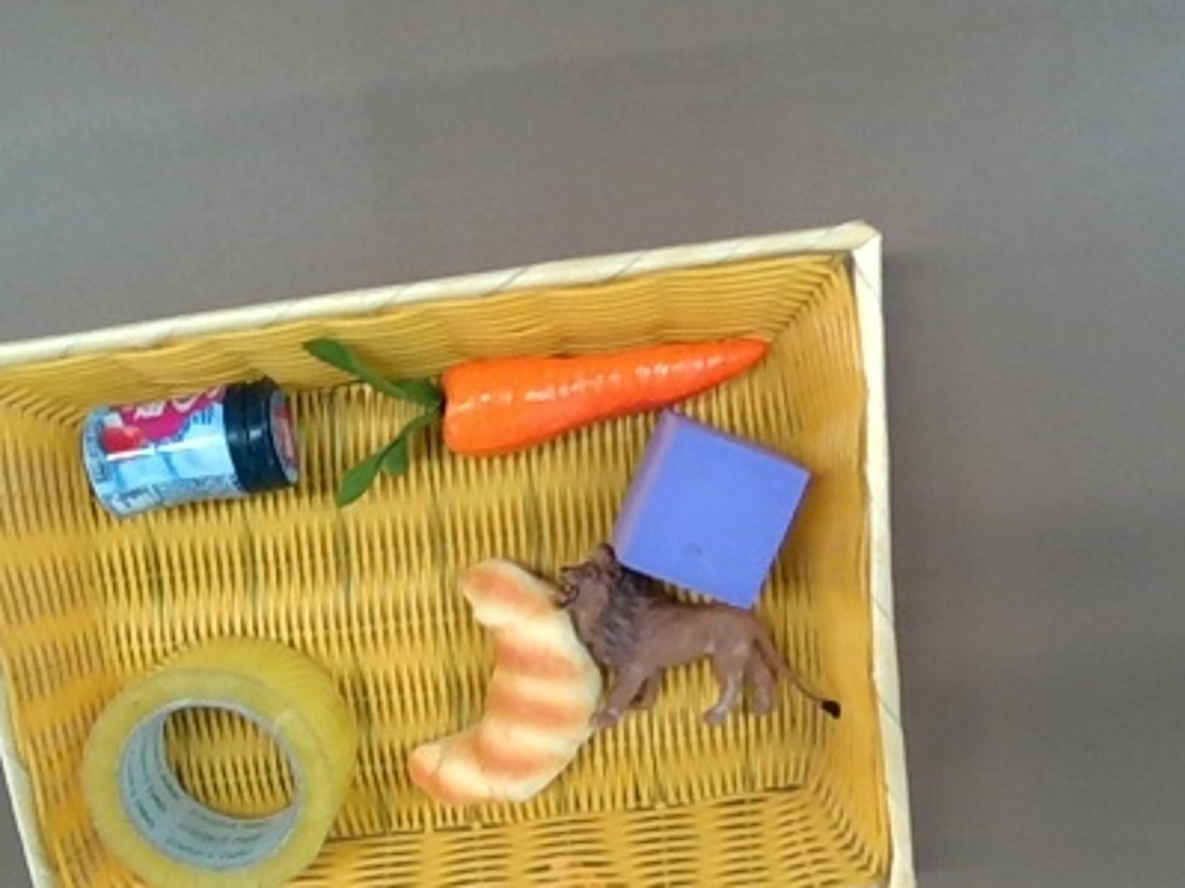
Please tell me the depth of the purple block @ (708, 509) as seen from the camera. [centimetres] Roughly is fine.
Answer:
46 centimetres.
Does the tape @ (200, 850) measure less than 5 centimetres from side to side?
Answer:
No.
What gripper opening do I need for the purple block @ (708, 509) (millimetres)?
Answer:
65 millimetres.
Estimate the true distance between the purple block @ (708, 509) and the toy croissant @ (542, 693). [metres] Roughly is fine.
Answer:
0.12 metres.
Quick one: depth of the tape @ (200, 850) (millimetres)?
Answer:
524 millimetres.
